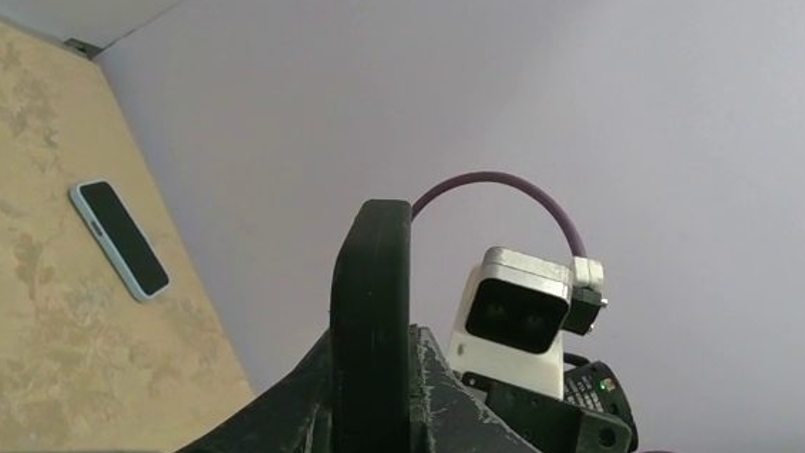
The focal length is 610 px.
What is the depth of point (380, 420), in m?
0.09
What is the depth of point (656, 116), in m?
0.80
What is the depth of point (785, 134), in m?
0.78
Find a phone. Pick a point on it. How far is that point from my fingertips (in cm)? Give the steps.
Where the fingertips would meet: pixel (381, 336), depth: about 14.8 cm
Phone: pixel (118, 234), depth: about 70.6 cm
Forward = object depth - fingertip depth = 70.6 - 14.8 = 55.8 cm
Right of the fingertips: about -33.6 cm
Down from the fingertips: about -2.6 cm
Straight-line distance = sqrt(forward^2 + right^2 + down^2) = sqrt(55.8^2 + (-33.6)^2 + (-2.6)^2) = 65.2 cm
